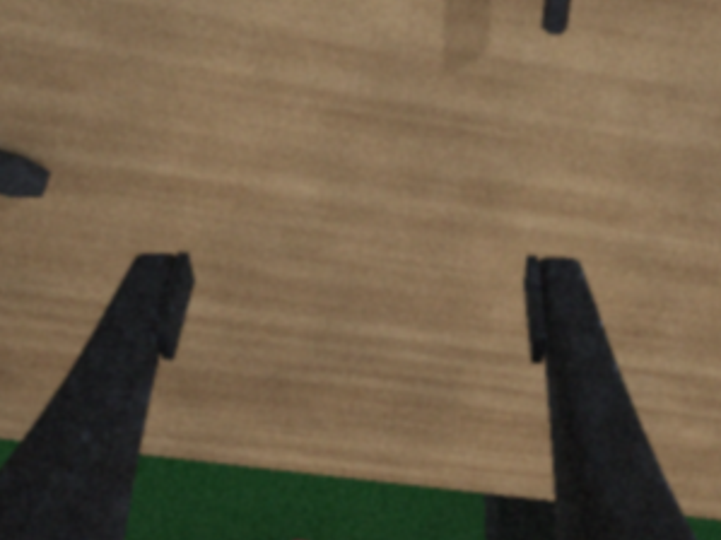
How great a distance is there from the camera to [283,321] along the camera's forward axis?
271 millimetres

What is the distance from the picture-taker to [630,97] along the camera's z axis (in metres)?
0.206

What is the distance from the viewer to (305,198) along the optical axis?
23.6 centimetres

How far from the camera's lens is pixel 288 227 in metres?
0.244
